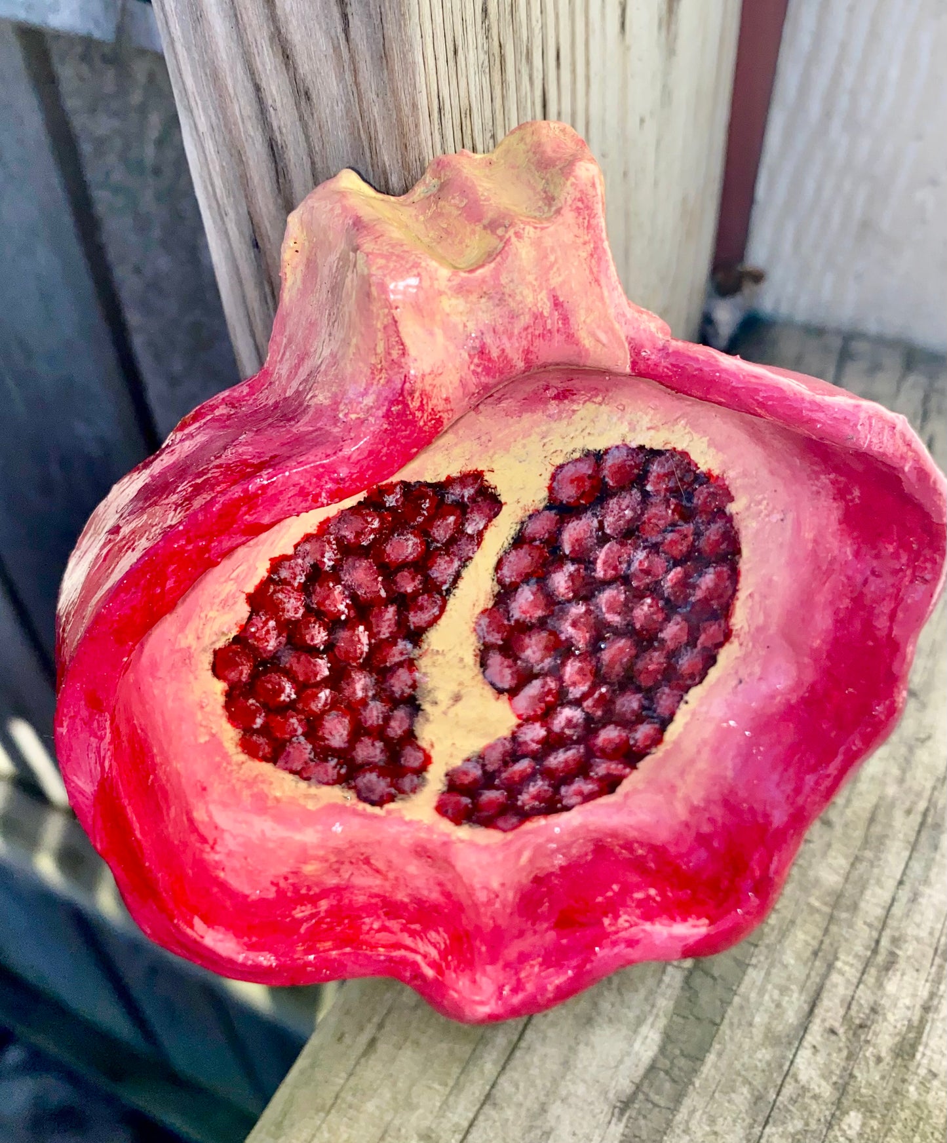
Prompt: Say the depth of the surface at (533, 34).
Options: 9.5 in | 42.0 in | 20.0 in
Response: 9.5 in

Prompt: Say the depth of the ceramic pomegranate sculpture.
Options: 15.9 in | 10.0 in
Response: 10.0 in

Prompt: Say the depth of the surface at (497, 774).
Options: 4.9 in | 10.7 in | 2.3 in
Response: 10.7 in

